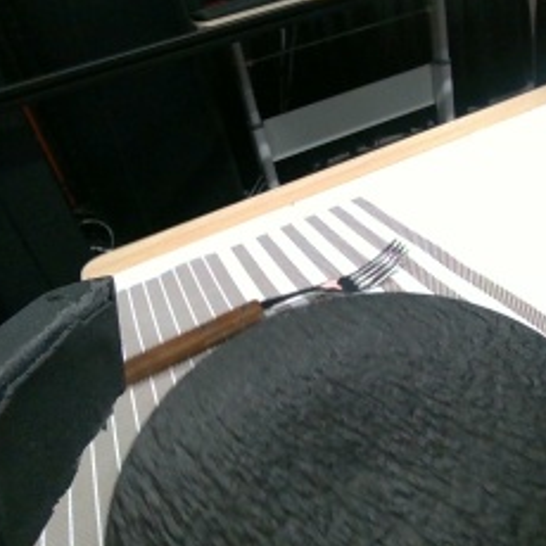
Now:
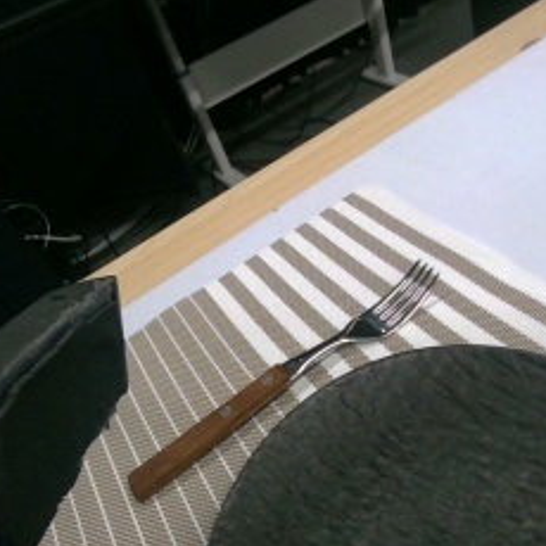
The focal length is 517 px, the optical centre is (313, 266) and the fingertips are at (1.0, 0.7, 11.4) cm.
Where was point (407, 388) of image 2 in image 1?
[350, 319]
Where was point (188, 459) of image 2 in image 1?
[165, 360]
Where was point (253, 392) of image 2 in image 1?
[229, 318]
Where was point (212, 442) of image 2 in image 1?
[188, 351]
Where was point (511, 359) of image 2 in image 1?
[446, 306]
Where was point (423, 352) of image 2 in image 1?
[372, 295]
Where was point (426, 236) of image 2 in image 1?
[406, 227]
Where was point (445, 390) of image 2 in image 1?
[383, 324]
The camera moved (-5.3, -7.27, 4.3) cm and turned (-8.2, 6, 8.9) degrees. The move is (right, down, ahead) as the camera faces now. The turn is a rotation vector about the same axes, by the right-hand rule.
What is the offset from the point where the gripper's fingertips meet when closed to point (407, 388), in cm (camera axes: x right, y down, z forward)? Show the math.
Match in image 1: (350, 319)
Lens distortion: small
With the camera's turn undone = (350, 319) rotated by (8.2, -6, -8.9) degrees = (298, 243)
Disparity in y = 243 - 388 = -145 px
Pixels from centre = 243 - 266 = -23 px
Depth = (focal length × move down - pixels from centre × move ahead) / disparity = (517 × (-7.27) - (-23) × 4.3) / (-145) = (-3758.59 - (-98.9)) / (-145) = -3659.69 / (-145) = 25.2 cm
Right of the camera = (x - centre x) × depth / focal length = (407 - 313) × 25.2 / 517 = 4.6 cm
Down from the camera = (y - centre y) × depth / focal length = (388 - 266) × 25.2 / 517 = 5.9 cm
From the fingertips = (right, down, depth) - fingertips = (4.6, 5.9, 25.2) - (1.0, 0.7, 11.4) = (3.6, 5.2, 13.8) cm
Between the fingers? no
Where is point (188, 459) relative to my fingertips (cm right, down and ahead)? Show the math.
Match in image 1: (165, 360)
Lens distortion: small
With the camera's turn undone = (165, 360) rotated by (8.2, -6, -8.9) degrees = (119, 313)
Disparity in y = 313 - 459 = -146 px
Pixels from centre = 313 - 266 = 47 px
Depth = (focal length × move down - pixels from centre × move ahead) / disparity = (517 × (-7.27) - 47 × 4.3) / (-146) = (-3758.59 - 202.1) / (-146) = -3960.69 / (-146) = 27.1 cm
Right of the camera = (x - centre x) × depth / focal length = (188 - 313) × 27.1 / 517 = -6.6 cm
Down from the camera = (y - centre y) × depth / focal length = (459 - 266) × 27.1 / 517 = 10.1 cm
From the fingertips = (right, down, depth) - fingertips = (-6.6, 10.1, 27.1) - (1.0, 0.7, 11.4) = (-7.6, 9.4, 15.7) cm
Between the fingers? no
